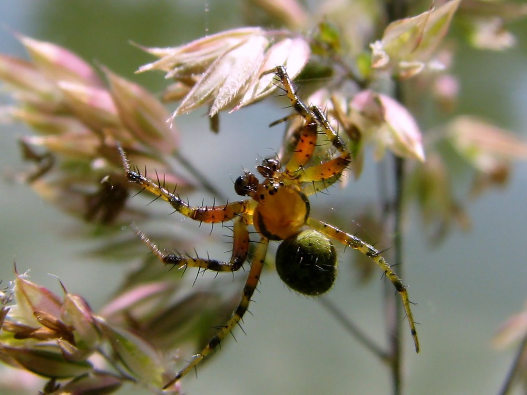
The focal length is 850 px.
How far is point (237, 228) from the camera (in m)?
0.031
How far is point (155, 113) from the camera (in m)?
0.031
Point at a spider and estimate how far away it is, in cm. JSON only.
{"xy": [274, 221], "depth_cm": 3.0}
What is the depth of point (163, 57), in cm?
2.8
